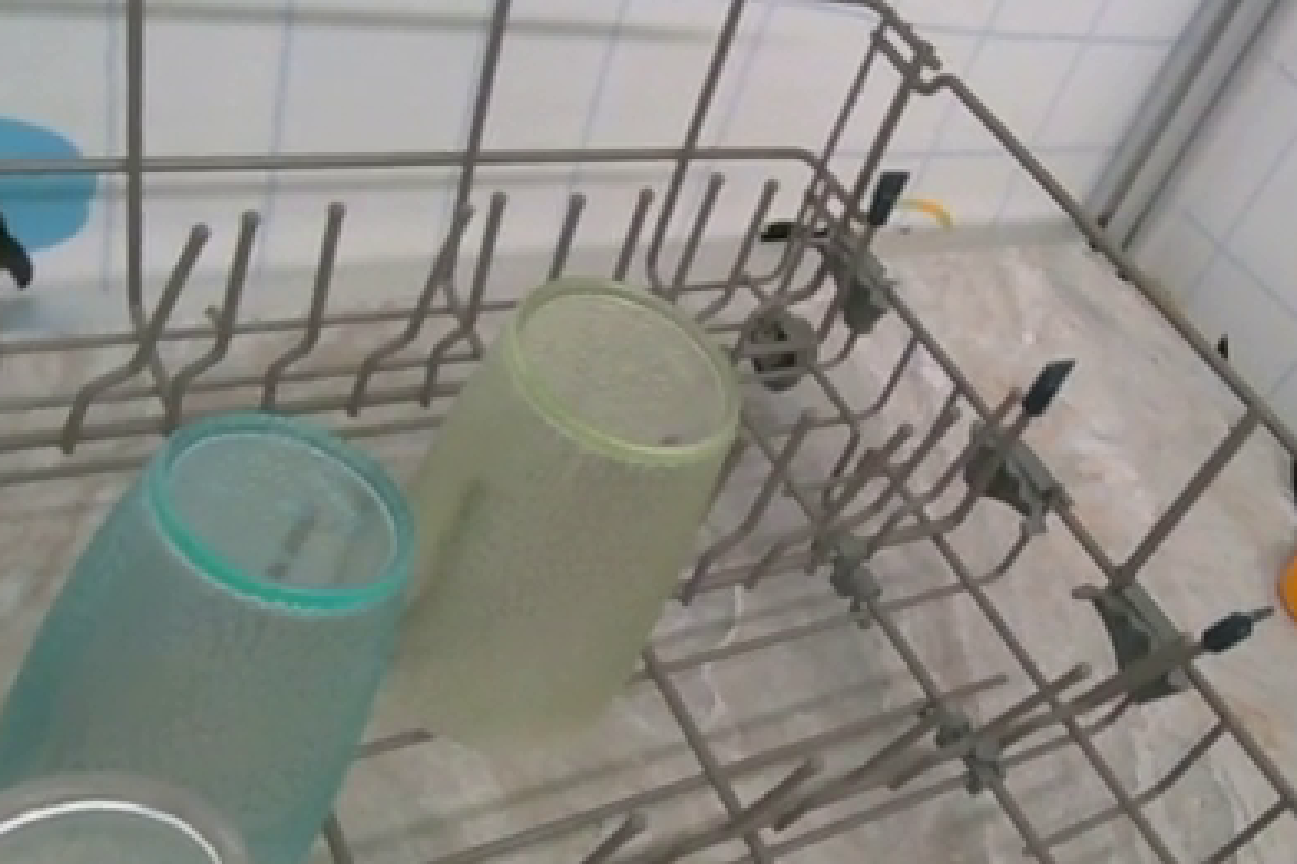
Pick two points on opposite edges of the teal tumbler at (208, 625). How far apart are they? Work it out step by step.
True size ≈ 6.6 cm
Edge pixels: (69, 574), (379, 689)
Apparent size = √((379 − 69)² + (689 − 574)²) = 331 px
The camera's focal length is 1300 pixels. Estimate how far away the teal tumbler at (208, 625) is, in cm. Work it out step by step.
Depth = focal length × true size ÷ apparent size = 1300 × 6.6 ÷ 331 = 25.9 cm
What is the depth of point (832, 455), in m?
0.56
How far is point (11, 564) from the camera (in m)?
0.40
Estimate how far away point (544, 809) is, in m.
0.40
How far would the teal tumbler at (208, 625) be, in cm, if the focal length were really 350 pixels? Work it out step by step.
Depth = focal length × true size ÷ apparent size = 350 × 6.6 ÷ 331 = 7.0 cm
